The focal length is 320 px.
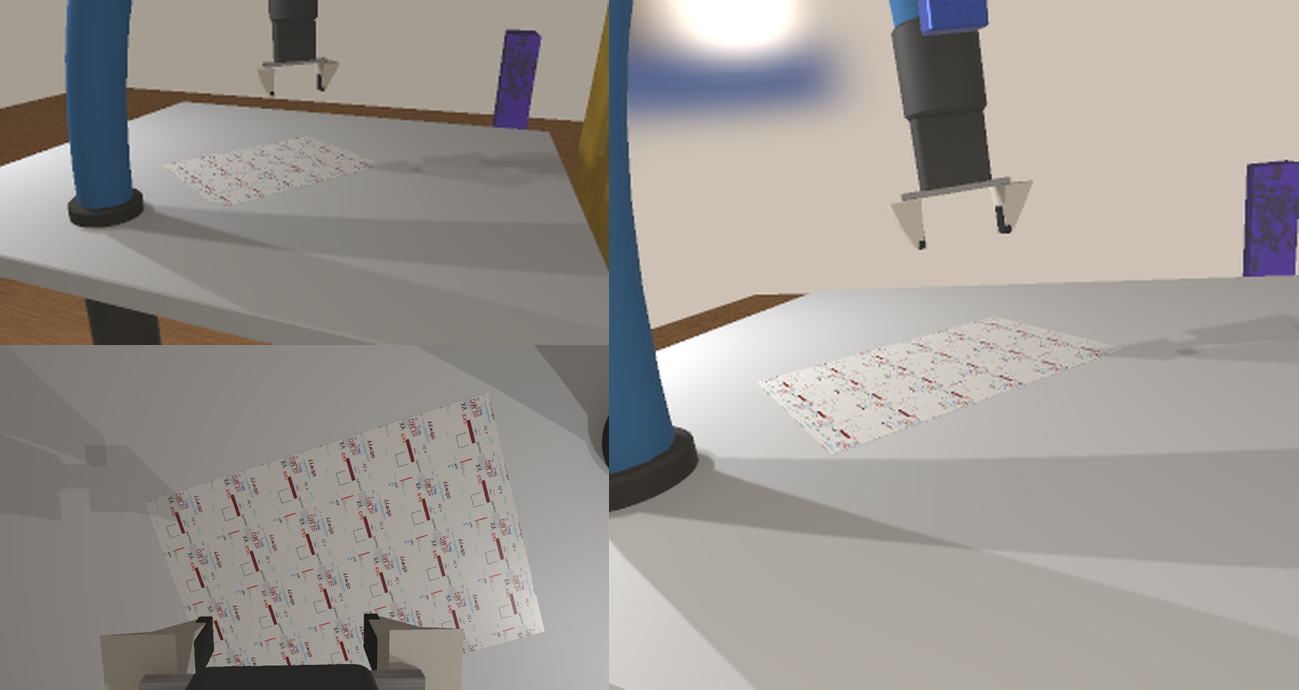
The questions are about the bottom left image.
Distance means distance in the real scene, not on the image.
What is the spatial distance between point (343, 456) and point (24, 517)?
281 millimetres

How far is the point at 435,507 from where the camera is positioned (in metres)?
0.270

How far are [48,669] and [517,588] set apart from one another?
0.427 meters

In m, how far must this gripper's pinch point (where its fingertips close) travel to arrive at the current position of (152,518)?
0.176

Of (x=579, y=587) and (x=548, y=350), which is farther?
(x=579, y=587)

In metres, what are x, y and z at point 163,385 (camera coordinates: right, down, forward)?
(-0.115, -0.108, 0.263)

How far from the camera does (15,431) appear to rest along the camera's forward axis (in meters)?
0.271

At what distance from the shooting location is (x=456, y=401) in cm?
25.9

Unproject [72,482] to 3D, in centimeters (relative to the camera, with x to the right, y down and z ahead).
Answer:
(-19.8, -3.0, 27.5)

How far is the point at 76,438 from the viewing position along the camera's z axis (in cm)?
27.1

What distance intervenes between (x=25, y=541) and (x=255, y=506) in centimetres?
20.6

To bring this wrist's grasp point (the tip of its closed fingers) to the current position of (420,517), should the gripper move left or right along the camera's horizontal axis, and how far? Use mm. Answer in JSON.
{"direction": "right", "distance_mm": 106}

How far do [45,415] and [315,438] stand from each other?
227mm

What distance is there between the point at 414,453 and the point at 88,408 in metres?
0.272

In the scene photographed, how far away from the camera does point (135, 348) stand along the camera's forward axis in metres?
0.260

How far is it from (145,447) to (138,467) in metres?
0.017

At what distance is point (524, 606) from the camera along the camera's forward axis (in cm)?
27.9

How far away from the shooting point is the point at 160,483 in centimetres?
27.3

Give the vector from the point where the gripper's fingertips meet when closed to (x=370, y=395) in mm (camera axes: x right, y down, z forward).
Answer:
(61, -157, 96)

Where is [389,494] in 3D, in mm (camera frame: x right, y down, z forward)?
(71, -19, 270)

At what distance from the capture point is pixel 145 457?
10.67 inches

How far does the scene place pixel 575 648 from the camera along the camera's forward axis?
0.282m
